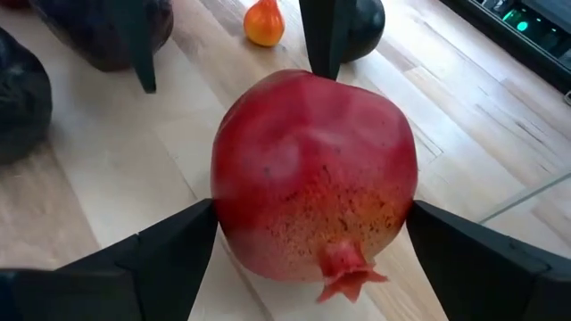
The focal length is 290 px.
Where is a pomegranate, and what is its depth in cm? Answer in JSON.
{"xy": [311, 174], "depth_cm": 7.9}
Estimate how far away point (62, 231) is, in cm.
11.4
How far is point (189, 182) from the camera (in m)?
0.143
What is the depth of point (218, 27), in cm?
22.4
